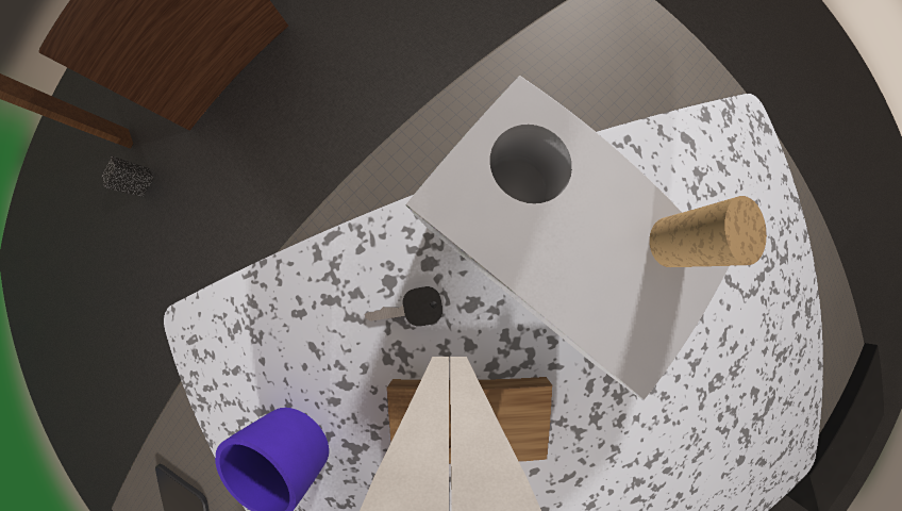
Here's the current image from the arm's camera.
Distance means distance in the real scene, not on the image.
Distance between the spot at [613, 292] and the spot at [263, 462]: 9.8 inches
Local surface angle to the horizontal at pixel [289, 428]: 88°
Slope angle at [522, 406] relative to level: 0°
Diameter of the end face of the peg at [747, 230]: 0.9 inches
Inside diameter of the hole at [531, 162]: 1.4 inches
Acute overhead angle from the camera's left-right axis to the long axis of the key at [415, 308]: 10°
